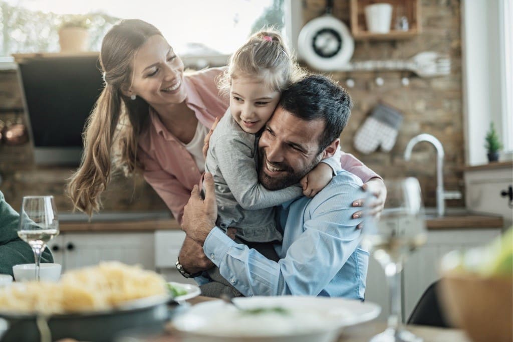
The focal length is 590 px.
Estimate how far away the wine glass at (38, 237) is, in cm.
123.3
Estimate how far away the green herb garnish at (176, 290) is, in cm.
111.6
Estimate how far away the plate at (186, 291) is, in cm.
111.8
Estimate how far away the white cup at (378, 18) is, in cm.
362.9
